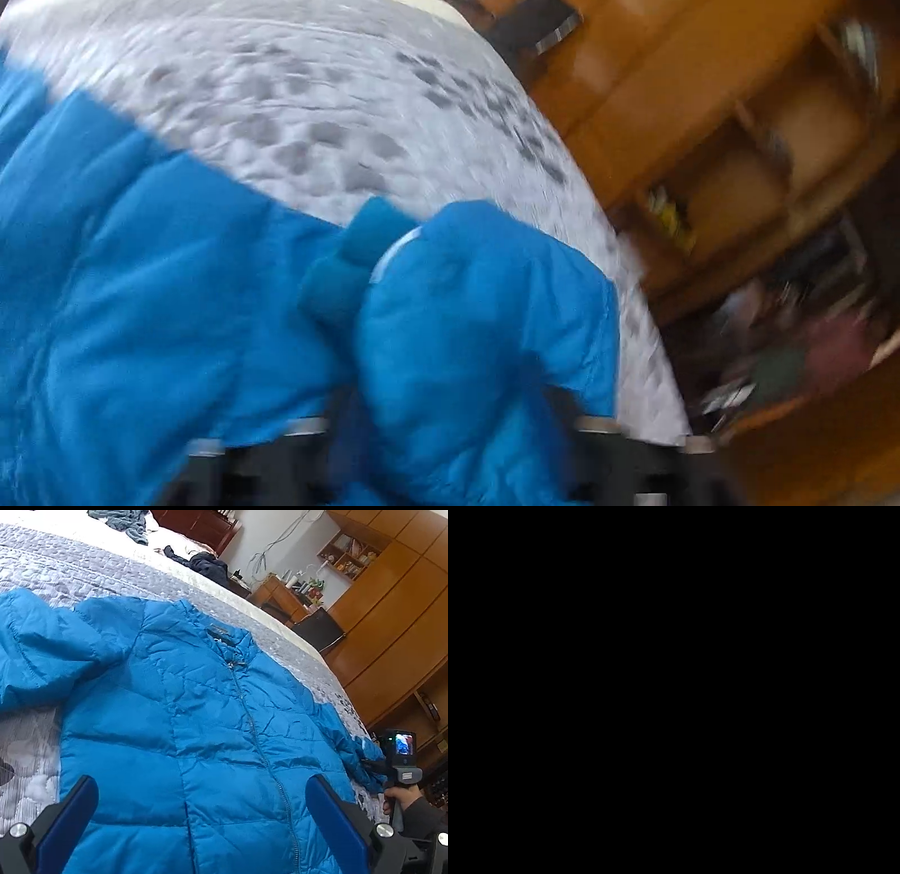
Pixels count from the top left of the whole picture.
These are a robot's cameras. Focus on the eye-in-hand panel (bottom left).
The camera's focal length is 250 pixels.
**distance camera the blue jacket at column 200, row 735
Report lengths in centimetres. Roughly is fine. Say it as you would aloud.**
twenty-six centimetres

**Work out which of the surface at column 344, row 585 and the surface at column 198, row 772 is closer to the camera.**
the surface at column 198, row 772

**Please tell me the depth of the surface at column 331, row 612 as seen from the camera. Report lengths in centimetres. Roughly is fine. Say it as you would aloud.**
two hundred seven centimetres

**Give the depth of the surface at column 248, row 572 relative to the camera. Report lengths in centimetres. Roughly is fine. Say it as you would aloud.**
three hundred nine centimetres

